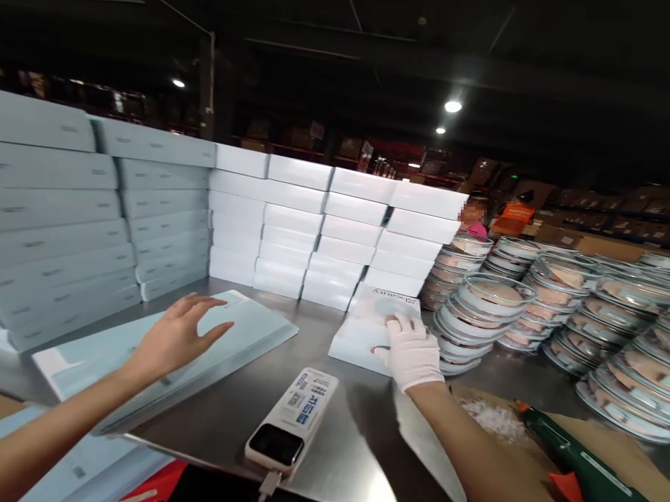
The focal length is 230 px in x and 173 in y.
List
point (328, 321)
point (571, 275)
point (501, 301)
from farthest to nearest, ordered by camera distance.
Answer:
point (328, 321) > point (571, 275) > point (501, 301)

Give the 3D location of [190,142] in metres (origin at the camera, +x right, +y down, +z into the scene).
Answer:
(-0.274, -0.283, 0.489)

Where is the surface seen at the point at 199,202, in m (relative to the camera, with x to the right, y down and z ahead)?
(-0.324, -0.158, 0.616)

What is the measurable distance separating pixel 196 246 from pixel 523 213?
410.7cm

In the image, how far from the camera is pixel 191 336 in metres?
0.327

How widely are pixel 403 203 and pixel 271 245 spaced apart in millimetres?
364

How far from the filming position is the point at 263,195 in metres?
0.573

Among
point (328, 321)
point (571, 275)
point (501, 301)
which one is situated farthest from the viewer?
point (328, 321)

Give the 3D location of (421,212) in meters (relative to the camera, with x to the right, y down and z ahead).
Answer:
(0.175, -0.103, 0.441)

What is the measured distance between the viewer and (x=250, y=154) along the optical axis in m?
0.526

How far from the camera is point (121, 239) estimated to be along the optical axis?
0.484 metres

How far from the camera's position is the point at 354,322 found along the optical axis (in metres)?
0.452

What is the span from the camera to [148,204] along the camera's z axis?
0.498m

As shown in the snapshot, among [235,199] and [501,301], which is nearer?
[501,301]

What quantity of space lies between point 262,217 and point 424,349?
0.508 metres

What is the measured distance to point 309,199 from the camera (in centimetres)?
53.6

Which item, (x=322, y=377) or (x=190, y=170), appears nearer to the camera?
(x=322, y=377)

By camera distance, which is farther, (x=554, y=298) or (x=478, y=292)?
(x=554, y=298)

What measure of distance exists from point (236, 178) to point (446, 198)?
1.555ft

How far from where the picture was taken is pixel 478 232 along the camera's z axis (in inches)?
54.91

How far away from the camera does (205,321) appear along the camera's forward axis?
48.3cm

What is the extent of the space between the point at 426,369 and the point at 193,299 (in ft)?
1.240

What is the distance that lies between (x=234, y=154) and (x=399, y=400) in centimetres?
71.2
